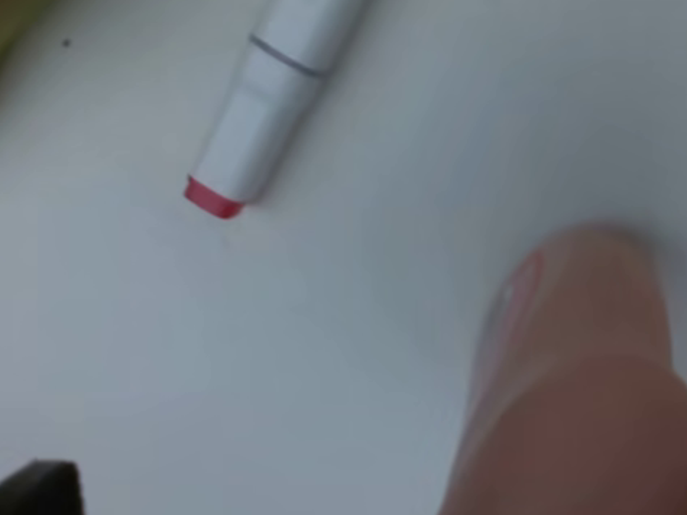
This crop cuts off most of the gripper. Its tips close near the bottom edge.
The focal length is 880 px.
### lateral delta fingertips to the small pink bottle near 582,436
right: 1.9 cm

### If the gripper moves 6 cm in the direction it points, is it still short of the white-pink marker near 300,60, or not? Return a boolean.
true

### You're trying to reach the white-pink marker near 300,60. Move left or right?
left

